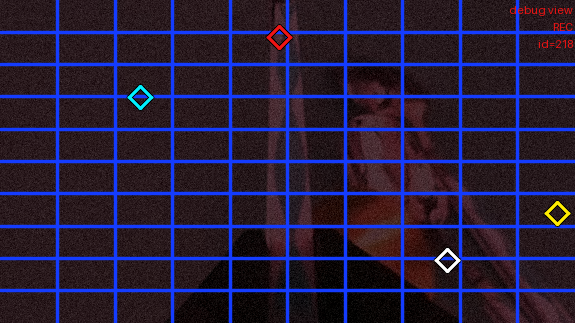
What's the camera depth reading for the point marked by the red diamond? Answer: About 12.3 centimeters
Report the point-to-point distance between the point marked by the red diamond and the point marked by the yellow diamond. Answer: About 15.7 centimeters
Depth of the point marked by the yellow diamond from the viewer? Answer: About 22.5 centimeters
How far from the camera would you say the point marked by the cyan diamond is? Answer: About 20.7 centimeters
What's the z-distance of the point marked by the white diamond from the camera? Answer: About 19.5 centimeters
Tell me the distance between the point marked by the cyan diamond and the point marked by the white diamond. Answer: About 12.9 centimeters
